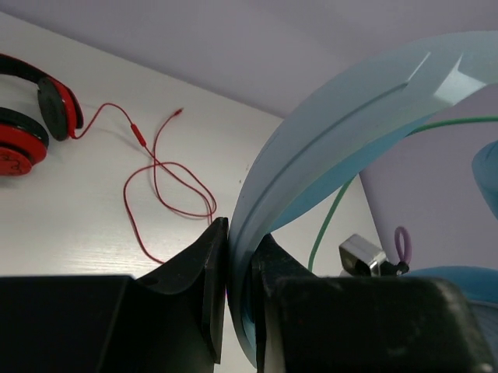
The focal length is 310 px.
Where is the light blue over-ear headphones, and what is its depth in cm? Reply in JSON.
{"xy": [346, 124], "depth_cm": 8.4}
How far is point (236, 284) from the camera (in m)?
0.109
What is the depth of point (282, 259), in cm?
9.2
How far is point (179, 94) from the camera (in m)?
0.643
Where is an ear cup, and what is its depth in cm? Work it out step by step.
Position in the image: (57, 106)
Edges: (47, 77), (70, 135)
Size in pixels = √((70 - 47)² + (135 - 77)²) = 62 px
Physical size ≈ 8.0 cm
Depth = focal length · physical size / size in pixels = 310 · 8.0 / 62 = 40.0 cm
